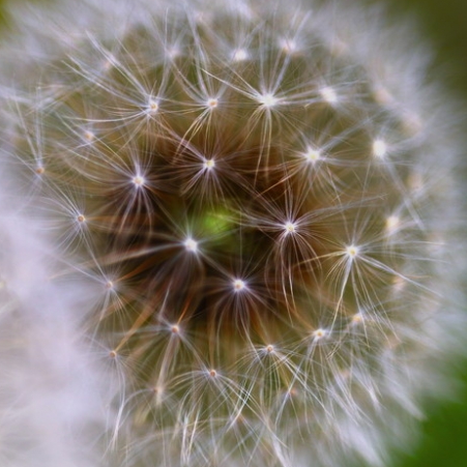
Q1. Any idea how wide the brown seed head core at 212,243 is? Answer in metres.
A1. I'd estimate 0.014 meters.

